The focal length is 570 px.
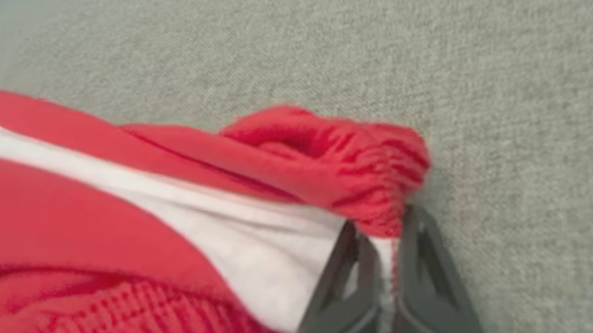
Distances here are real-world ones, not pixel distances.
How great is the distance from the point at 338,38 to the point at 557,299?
0.091 metres

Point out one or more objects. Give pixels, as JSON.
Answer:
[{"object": "gathered red waistband", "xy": [336, 153]}]

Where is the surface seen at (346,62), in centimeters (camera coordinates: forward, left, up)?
(14.4, -1.3, 2.6)

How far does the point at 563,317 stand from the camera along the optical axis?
0.083m

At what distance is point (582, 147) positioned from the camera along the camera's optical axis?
98 millimetres

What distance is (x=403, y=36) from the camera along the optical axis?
0.139m

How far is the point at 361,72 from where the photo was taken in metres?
0.139

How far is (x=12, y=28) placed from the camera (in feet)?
0.950

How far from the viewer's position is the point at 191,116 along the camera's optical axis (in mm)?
161

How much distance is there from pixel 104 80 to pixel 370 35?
10.0 centimetres

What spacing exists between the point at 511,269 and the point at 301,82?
7.6 centimetres

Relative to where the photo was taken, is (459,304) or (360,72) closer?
(459,304)

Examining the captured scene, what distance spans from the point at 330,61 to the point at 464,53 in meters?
0.036

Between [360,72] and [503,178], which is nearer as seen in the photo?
[503,178]

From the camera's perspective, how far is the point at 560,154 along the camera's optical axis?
9.9 centimetres

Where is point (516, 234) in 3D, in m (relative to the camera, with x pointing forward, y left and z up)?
(0.095, -0.038, -0.012)

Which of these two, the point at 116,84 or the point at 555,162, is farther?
the point at 116,84

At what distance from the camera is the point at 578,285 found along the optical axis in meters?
0.084
